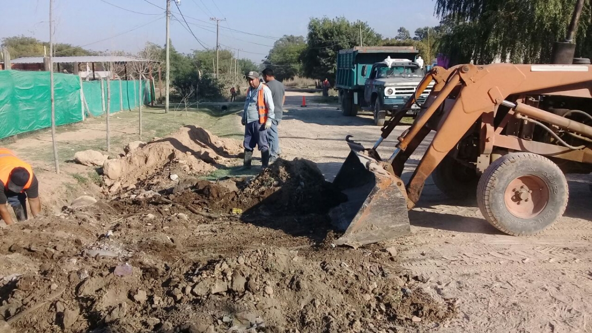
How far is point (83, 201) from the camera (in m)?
7.34
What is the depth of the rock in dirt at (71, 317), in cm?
380.5
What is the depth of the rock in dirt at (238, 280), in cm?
421.5
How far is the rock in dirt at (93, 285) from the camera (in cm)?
416.8
